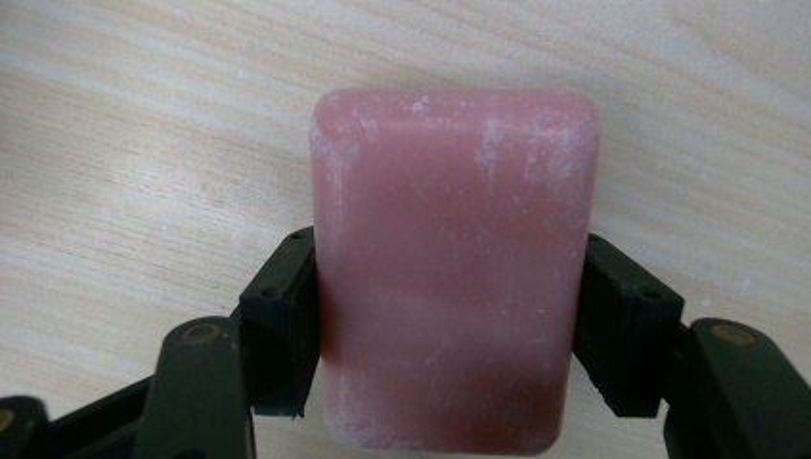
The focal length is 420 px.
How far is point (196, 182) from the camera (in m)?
0.107
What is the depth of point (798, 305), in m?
0.106
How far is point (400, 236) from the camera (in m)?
0.073
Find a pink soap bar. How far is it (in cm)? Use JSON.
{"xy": [454, 169], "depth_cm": 6.9}
